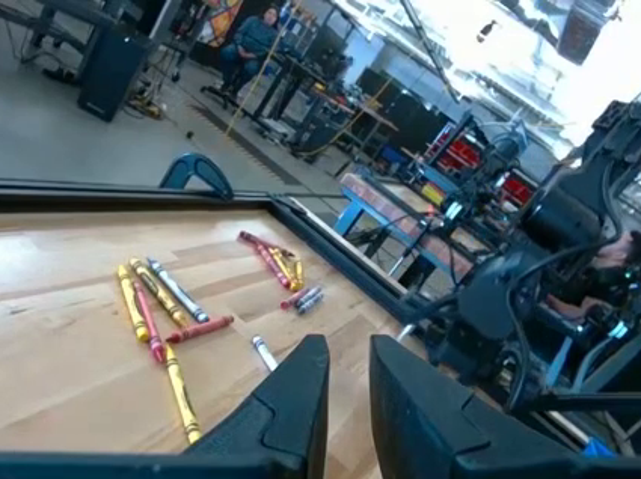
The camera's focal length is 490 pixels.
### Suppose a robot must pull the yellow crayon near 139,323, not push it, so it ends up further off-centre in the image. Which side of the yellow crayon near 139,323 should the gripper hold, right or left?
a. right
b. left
b

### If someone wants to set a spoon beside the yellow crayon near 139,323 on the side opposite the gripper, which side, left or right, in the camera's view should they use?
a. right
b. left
b

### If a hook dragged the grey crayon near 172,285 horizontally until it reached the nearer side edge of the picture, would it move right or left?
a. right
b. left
b

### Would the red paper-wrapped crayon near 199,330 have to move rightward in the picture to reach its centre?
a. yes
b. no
a

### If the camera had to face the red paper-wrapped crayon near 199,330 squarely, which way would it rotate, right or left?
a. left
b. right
a

